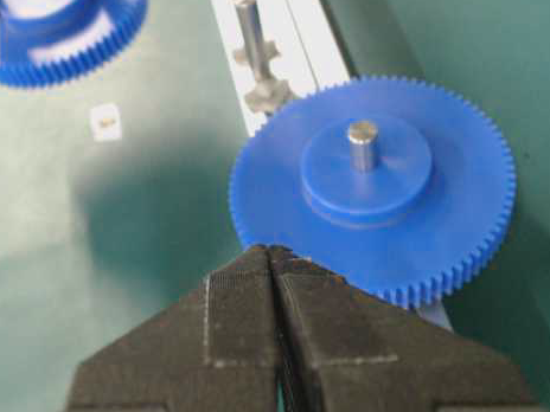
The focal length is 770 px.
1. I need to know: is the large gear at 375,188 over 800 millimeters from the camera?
No
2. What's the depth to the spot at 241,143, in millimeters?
~458 millimeters
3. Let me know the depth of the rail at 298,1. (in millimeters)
~498 millimeters
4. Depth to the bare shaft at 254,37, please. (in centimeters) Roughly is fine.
~42 centimeters
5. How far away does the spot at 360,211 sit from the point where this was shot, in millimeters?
~332 millimeters
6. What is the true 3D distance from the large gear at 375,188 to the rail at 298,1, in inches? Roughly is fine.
~8 inches
